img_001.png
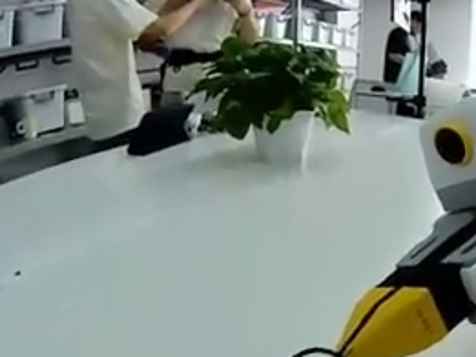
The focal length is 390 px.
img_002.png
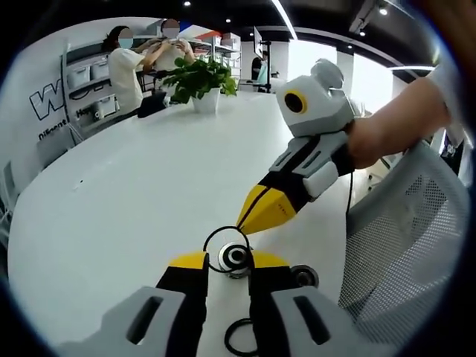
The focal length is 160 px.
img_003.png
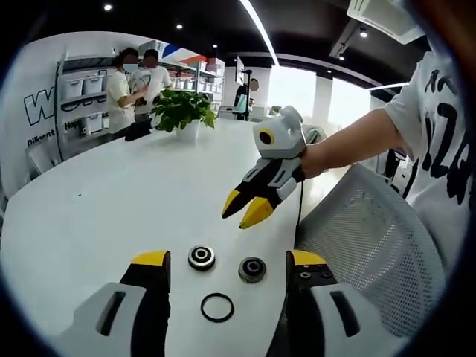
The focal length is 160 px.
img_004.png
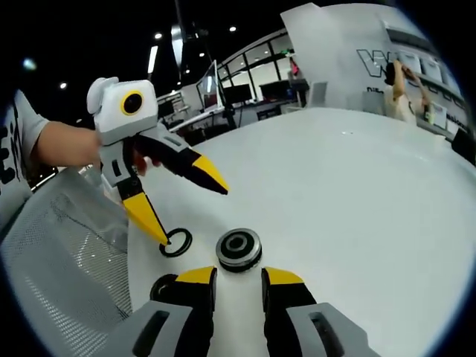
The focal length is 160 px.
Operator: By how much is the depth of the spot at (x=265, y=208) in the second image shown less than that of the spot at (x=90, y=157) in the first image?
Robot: 104.1 cm
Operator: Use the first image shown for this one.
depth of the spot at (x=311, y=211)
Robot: 61.6 cm
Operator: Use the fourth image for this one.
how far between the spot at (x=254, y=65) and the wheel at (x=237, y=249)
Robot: 430.6 cm
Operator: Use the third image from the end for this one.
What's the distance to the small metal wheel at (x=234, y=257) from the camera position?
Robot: 15.4 cm
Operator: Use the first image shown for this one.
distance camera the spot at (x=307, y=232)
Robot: 54.4 cm
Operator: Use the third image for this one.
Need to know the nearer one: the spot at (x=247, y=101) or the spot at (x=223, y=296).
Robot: The spot at (x=223, y=296)
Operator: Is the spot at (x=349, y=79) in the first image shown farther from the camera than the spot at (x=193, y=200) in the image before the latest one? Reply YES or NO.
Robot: YES
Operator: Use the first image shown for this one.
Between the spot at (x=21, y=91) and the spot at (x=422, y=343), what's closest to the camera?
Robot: The spot at (x=422, y=343)
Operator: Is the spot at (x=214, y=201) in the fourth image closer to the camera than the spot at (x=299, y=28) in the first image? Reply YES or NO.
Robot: YES
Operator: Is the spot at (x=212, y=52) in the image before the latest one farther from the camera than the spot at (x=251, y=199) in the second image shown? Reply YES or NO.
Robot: YES
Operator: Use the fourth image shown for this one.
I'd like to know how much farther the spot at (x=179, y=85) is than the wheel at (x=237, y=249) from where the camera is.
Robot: 367.3 cm
